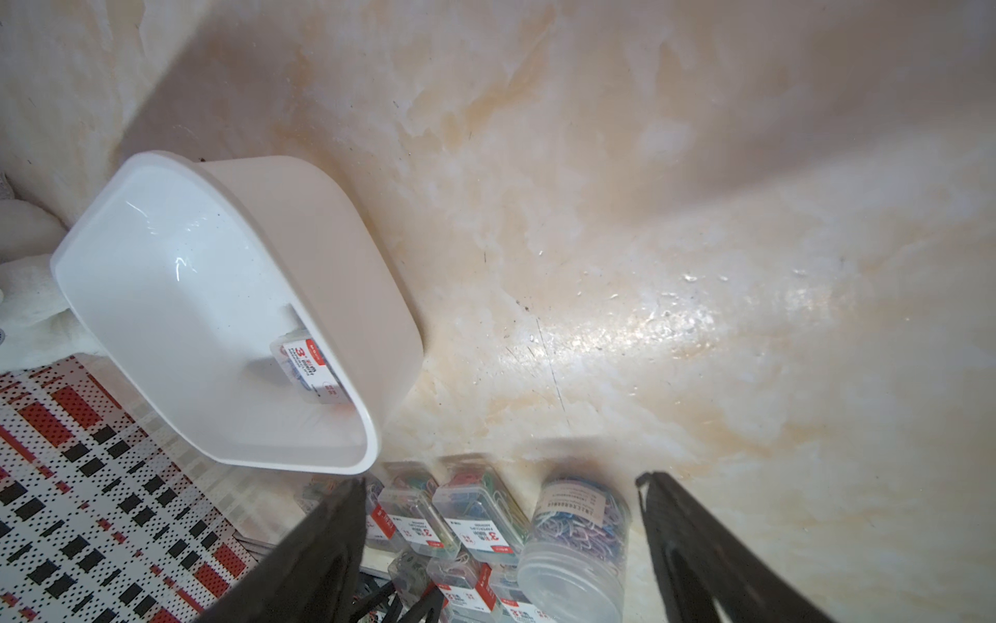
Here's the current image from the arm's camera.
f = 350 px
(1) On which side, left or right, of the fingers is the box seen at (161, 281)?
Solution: left
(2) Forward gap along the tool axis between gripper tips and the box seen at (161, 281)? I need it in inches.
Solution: 7.1
